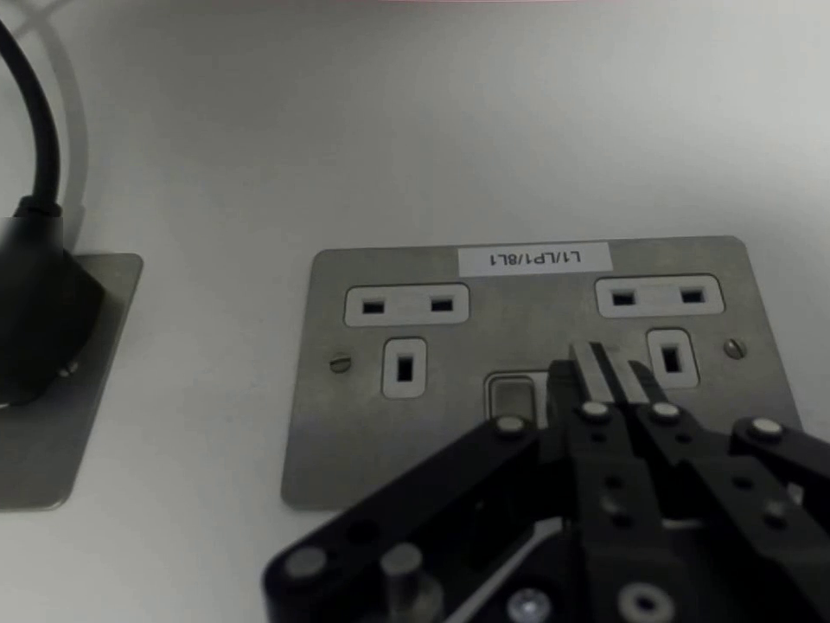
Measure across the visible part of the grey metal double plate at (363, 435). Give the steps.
Physical size ≈ 14.9 cm
Opposite edges: (297, 385), (760, 303)
Apparent size = √((760 − 297)² + (385 − 303)²) = 470 px
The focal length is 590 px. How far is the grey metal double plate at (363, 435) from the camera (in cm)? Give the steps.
Depth = focal length × physical size / apparent size = 590 × 14.9 / 470 = 18.7 cm
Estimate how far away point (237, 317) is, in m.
0.19
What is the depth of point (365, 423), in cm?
17.2
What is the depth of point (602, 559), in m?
0.08
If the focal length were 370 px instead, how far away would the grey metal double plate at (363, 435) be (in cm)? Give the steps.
Depth = focal length × physical size / apparent size = 370 × 14.9 / 470 = 11.7 cm
